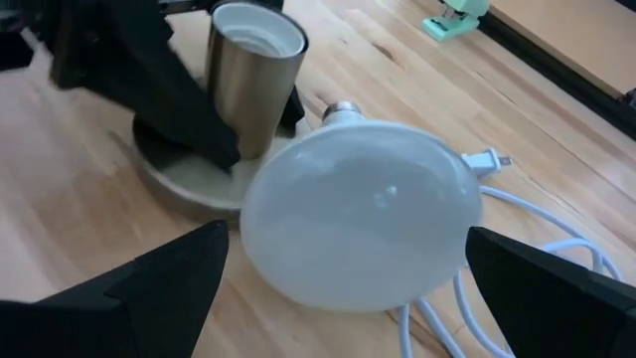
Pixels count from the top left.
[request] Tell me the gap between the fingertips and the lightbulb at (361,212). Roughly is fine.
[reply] about 0.01 meters
